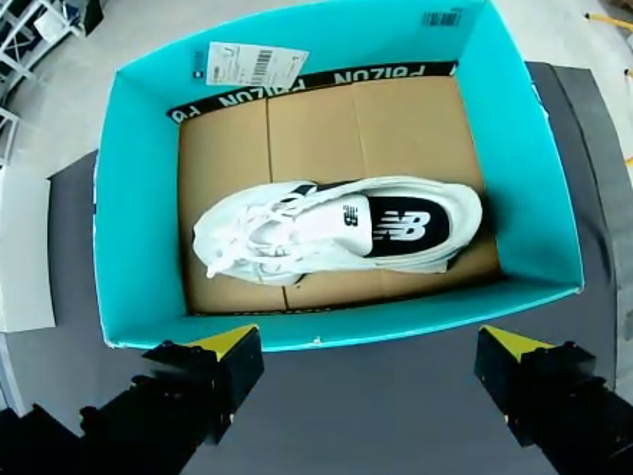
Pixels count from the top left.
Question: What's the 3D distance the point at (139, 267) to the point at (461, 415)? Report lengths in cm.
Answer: Roughly 41.3 cm

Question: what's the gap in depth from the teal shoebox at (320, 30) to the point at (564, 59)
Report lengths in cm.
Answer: Roughly 76.3 cm

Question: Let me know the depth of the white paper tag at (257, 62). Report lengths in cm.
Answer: Roughly 29.0 cm

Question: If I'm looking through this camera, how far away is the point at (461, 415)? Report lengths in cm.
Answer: Roughly 29.9 cm

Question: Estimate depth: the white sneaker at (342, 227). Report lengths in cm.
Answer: Roughly 24.8 cm

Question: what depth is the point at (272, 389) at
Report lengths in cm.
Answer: Roughly 34.3 cm

